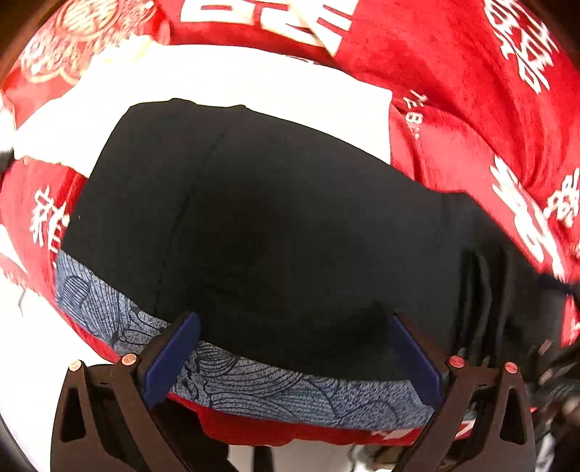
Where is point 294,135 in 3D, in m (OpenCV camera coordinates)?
(0.002, -0.077, 0.146)

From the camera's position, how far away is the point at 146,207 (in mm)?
117

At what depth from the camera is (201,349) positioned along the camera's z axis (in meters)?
0.106

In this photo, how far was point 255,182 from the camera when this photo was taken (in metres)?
0.128

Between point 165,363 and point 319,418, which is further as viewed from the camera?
point 319,418

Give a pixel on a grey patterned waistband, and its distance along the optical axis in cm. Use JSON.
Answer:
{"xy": [261, 381], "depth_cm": 10.5}

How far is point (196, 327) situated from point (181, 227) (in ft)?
0.185

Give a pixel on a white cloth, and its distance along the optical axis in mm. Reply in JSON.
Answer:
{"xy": [236, 84], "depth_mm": 211}

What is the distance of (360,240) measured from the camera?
0.428ft

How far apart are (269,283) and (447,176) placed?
0.290 metres

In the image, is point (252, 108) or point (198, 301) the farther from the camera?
point (252, 108)

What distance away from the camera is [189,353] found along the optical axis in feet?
0.303

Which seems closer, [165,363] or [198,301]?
[165,363]

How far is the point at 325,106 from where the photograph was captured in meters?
0.224

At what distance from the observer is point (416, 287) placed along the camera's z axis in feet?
0.430

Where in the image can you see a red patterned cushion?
(90, 32)

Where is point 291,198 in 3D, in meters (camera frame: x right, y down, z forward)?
(0.000, -0.027, 0.129)

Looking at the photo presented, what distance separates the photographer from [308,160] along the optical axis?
0.140m

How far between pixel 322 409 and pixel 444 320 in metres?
0.106

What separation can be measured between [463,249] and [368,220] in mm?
98
